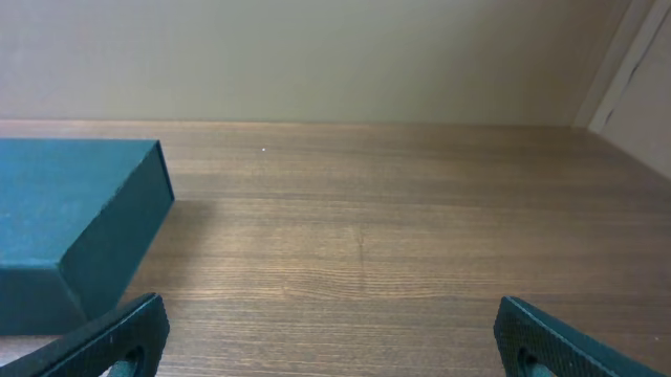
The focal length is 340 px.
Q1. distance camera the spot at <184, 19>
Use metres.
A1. ~0.52 m

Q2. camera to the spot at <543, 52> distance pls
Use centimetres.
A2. ~57 cm

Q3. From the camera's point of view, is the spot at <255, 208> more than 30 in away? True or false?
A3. false

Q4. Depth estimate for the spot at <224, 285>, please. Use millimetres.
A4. ~312 mm

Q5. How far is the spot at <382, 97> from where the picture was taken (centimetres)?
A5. ~60 cm

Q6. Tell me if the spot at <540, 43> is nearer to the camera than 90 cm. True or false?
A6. true

